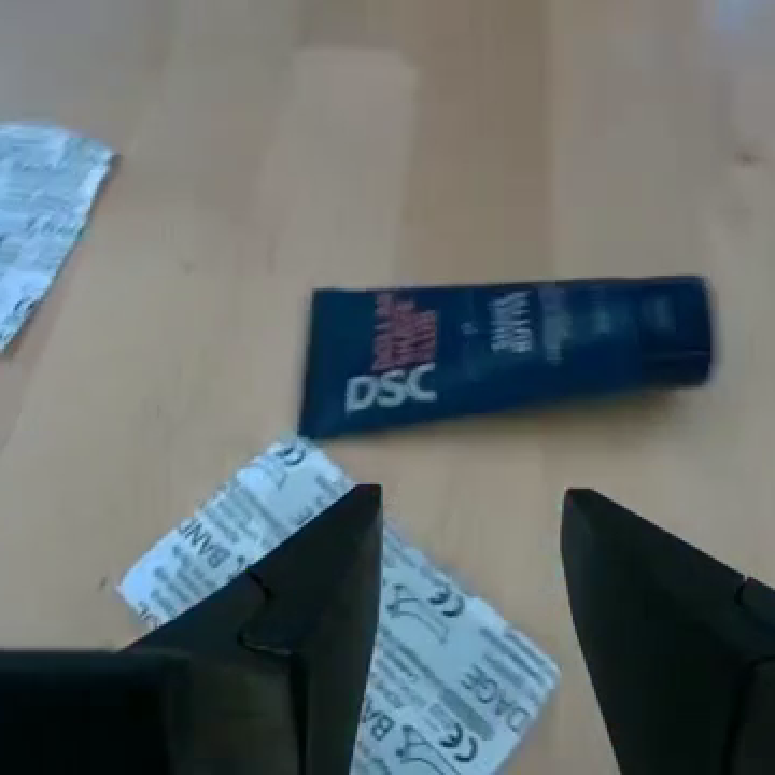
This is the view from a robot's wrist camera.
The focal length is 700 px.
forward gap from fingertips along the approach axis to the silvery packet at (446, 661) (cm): 3
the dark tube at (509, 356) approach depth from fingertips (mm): 66
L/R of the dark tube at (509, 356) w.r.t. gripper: right
